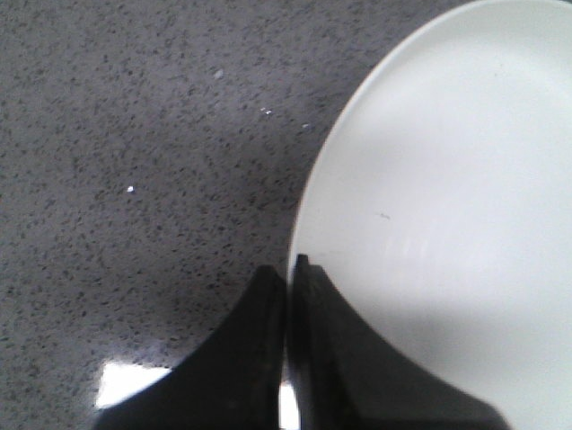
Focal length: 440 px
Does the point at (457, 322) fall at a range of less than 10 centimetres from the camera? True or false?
False.
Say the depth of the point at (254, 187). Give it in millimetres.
That's 242 millimetres.
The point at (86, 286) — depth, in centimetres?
Its depth is about 22.7 centimetres.
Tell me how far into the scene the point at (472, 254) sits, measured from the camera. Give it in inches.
Roughly 6.8 inches.
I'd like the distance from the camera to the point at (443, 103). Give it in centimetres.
16.3 centimetres.
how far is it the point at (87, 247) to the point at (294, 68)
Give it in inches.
Just about 5.9 inches.
